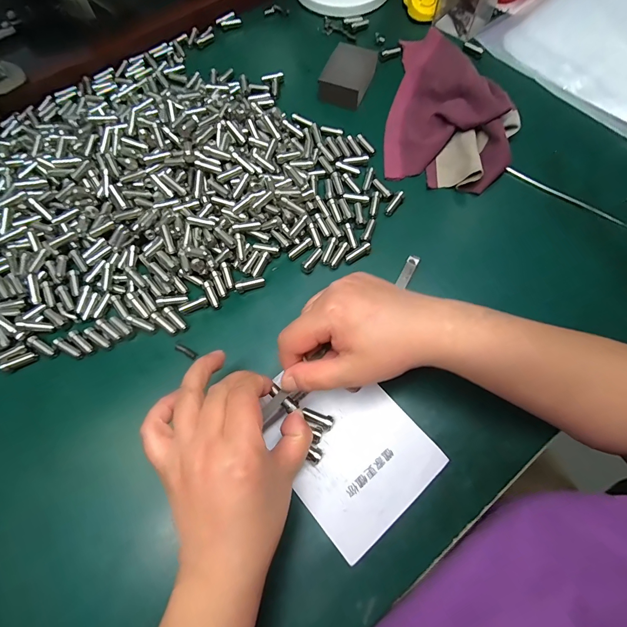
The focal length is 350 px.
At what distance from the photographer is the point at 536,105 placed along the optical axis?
415 mm

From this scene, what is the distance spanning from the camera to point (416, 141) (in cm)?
38.2

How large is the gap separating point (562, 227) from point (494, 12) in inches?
13.86

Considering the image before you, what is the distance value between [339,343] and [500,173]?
0.28m

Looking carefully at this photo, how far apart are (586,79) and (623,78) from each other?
0.118 feet

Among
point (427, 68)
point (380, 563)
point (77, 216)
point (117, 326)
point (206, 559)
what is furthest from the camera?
point (427, 68)

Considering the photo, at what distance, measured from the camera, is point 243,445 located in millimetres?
197

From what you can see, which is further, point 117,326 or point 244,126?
point 244,126

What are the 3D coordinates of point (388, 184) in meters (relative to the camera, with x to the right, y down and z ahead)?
(0.080, -0.138, 0.372)

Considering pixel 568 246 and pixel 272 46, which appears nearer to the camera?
pixel 568 246

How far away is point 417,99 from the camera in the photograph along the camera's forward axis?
0.40 meters

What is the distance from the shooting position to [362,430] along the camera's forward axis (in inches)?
11.01

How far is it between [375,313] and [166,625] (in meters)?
0.21

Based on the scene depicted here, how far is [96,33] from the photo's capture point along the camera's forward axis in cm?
48.7

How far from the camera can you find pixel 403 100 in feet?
1.33

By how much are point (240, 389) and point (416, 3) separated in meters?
0.55

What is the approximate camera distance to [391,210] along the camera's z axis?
0.35 metres

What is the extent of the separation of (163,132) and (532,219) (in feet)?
1.27

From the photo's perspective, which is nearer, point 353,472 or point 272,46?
point 353,472

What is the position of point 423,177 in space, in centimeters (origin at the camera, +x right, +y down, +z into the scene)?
(11.7, -14.5, 37.2)

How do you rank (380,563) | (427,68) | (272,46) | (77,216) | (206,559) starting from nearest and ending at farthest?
(206,559)
(380,563)
(77,216)
(427,68)
(272,46)

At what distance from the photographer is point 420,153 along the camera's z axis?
375mm

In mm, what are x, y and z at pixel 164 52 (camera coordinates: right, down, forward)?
(-191, -334, 445)
